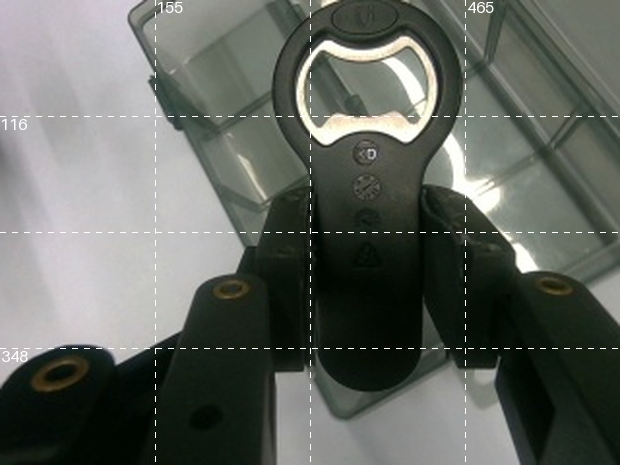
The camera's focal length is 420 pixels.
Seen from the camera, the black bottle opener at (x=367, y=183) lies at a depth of 9 centimetres.
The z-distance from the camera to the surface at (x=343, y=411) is 19 centimetres.
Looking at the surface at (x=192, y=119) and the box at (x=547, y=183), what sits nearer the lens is the box at (x=547, y=183).
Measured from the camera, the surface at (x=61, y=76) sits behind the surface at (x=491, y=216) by 8 centimetres.
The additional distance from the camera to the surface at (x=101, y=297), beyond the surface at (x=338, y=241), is 14 centimetres.
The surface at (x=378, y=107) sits 20 centimetres from the camera.
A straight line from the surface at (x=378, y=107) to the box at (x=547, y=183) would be 8 centimetres long.
